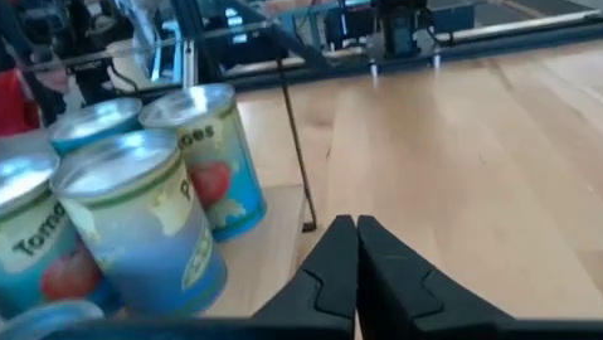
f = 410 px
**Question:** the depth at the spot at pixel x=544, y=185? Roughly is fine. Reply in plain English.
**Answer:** Estimated at 14 inches.

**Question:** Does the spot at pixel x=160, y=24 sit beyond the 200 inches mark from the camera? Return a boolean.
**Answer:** false

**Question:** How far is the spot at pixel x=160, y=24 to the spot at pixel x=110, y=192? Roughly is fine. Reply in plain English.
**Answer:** 102 inches or so.

